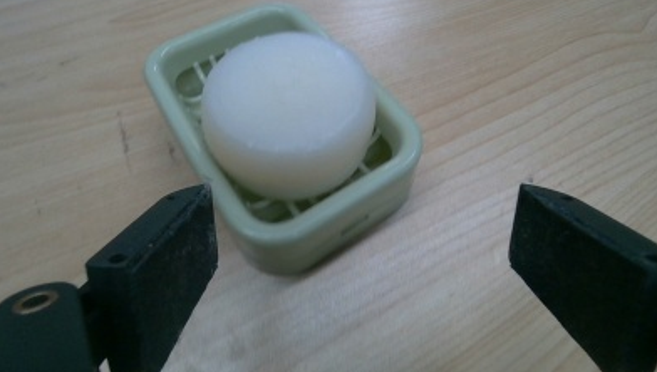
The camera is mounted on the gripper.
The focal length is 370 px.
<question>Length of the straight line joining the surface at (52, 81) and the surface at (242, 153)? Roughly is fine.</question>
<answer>157 millimeters</answer>
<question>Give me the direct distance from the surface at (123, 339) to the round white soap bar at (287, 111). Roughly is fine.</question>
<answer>85 millimeters</answer>
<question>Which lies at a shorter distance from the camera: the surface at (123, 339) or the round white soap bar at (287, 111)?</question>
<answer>the surface at (123, 339)</answer>
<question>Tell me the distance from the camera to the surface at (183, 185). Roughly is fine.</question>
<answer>171 millimeters</answer>
